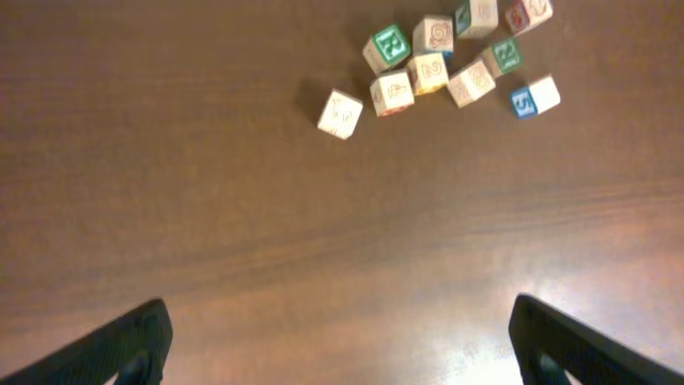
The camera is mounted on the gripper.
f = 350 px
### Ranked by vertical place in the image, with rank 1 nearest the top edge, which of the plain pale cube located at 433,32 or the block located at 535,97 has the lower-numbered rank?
the plain pale cube

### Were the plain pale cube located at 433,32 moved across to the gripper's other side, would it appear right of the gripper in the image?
no

